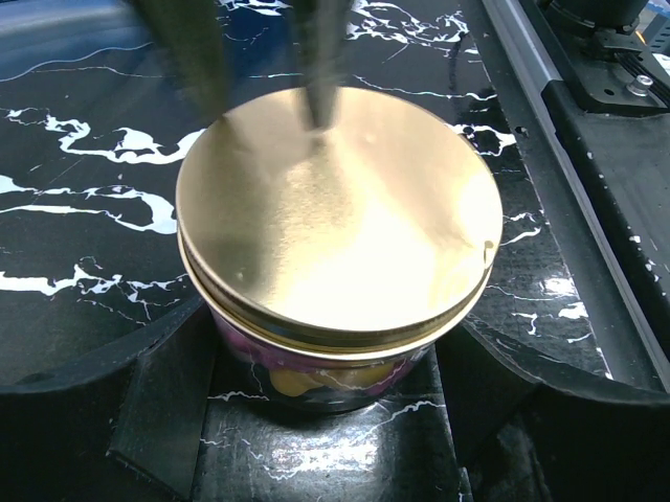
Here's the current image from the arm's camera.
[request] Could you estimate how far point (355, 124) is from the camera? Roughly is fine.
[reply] Roughly 11cm.
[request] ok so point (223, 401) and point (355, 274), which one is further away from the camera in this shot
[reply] Point (223, 401).
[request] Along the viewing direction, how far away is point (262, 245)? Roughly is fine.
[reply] Roughly 9cm.
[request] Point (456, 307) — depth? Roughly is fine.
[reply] Roughly 9cm.
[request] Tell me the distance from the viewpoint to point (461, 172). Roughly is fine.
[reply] Roughly 11cm.
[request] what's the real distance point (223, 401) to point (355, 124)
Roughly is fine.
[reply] Roughly 10cm.
